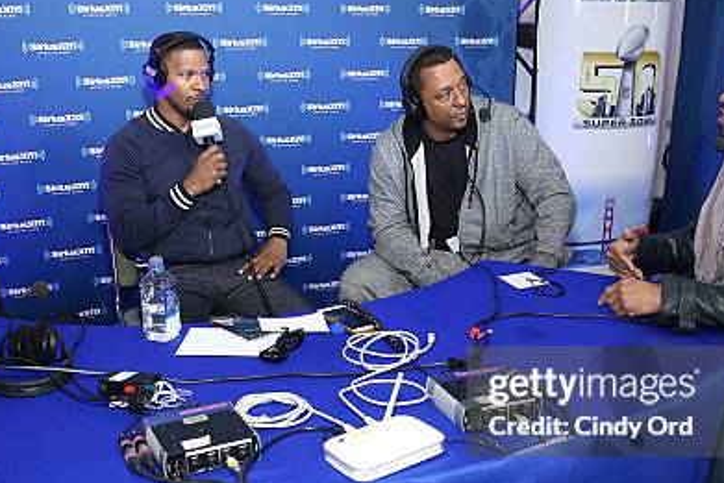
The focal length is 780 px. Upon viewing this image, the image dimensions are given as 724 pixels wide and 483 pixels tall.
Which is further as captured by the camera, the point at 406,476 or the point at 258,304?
the point at 258,304

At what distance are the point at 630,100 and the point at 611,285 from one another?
2.64 m

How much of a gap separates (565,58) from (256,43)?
1.72 meters

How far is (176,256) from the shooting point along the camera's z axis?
3323mm

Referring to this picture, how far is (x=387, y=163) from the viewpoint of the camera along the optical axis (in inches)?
131

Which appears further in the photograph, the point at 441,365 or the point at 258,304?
the point at 258,304

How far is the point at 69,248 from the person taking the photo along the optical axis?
413cm

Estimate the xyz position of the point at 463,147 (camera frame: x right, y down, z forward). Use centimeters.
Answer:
(44, -40, 337)

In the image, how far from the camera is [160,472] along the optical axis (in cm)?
141

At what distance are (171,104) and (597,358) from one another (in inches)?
85.3

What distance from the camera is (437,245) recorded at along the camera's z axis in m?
3.41

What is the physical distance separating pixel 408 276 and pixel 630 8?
2236 mm

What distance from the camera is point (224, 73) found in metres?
4.18

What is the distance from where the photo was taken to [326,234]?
4616 millimetres

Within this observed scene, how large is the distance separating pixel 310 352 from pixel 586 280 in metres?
0.95

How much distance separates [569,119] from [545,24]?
544 millimetres

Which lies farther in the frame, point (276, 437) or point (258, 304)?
point (258, 304)

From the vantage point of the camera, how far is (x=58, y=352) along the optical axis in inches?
74.8

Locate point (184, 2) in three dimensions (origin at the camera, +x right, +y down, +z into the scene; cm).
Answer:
(-90, -121, 402)

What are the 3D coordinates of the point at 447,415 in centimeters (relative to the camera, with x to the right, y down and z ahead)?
(18, 36, 161)

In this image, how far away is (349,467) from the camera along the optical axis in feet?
4.67

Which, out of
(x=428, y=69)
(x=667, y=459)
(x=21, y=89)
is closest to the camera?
(x=667, y=459)

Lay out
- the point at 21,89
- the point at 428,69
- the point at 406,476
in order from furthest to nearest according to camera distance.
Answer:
the point at 21,89 > the point at 428,69 > the point at 406,476
